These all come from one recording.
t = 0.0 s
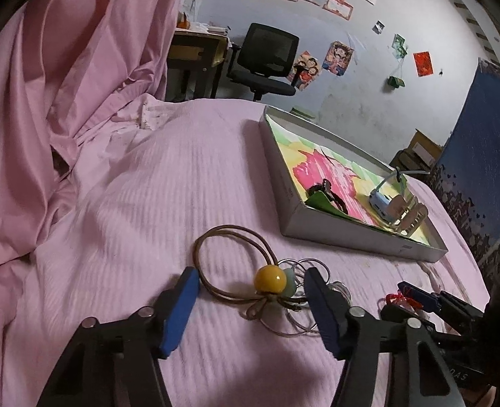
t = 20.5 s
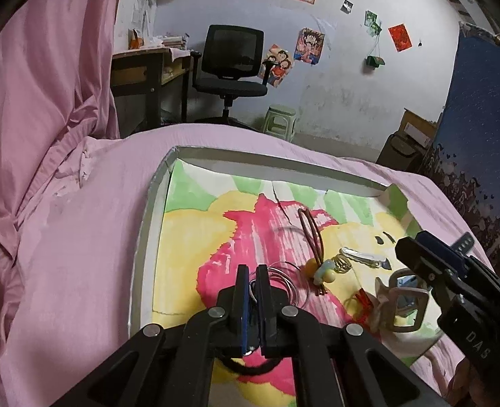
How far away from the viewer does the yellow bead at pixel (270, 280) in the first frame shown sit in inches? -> 4.0
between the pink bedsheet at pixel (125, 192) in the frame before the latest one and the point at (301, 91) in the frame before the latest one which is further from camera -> point at (301, 91) in the frame before the latest one
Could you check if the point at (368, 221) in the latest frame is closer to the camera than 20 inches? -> yes
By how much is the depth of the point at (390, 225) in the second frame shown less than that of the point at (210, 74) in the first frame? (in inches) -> 19.9
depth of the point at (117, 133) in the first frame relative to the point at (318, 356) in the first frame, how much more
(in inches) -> 13.1
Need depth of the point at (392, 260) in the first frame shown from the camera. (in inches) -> 7.9
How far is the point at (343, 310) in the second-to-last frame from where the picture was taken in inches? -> 2.9
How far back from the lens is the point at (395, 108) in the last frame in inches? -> 76.1
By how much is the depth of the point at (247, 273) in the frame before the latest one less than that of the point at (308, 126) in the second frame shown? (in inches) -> 75.8
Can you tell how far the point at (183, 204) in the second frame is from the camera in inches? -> 7.6
